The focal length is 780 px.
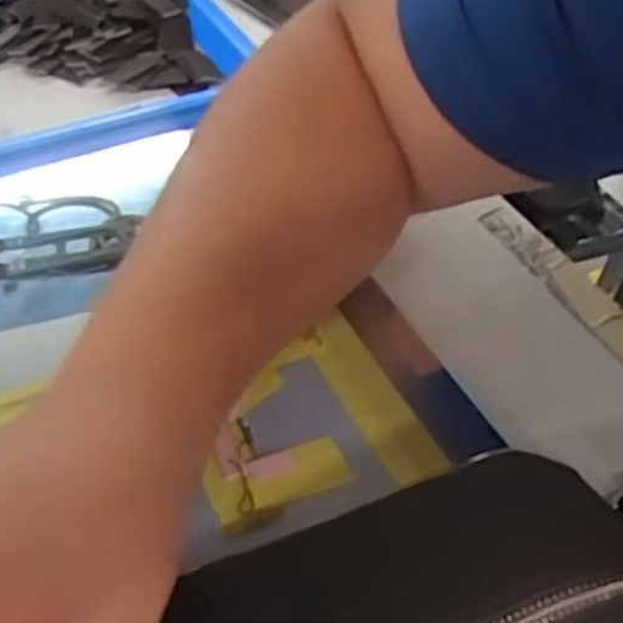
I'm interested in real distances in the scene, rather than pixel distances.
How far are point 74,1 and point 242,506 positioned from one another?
474mm

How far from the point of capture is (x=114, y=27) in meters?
0.595

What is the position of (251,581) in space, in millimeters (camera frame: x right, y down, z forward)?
(-21, 97, 269)

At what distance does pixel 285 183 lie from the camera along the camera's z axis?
1.092 ft

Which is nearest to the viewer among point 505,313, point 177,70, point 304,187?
point 304,187

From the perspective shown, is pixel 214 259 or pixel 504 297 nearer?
pixel 214 259

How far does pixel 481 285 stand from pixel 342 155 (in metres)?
0.129

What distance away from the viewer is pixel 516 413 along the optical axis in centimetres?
36.8

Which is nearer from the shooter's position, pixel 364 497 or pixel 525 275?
pixel 364 497

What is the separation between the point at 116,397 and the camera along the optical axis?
23.7 cm

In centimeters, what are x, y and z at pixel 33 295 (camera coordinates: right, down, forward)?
(-14.1, -0.8, 37.9)

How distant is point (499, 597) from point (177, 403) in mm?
135

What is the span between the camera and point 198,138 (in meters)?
0.350

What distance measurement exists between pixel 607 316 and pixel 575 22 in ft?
0.562

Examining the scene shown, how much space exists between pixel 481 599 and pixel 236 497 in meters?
0.096

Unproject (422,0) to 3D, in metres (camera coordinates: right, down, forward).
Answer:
(0.042, -0.126, 0.349)

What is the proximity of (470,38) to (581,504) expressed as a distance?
0.187 meters

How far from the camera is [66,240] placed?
0.406 m

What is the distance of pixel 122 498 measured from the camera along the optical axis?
8.52 inches

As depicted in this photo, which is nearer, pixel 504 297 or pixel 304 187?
pixel 304 187

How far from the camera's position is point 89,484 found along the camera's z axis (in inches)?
8.30

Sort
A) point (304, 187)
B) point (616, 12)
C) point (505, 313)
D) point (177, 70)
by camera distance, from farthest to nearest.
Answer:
point (177, 70), point (505, 313), point (304, 187), point (616, 12)

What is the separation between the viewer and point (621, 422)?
0.372 m
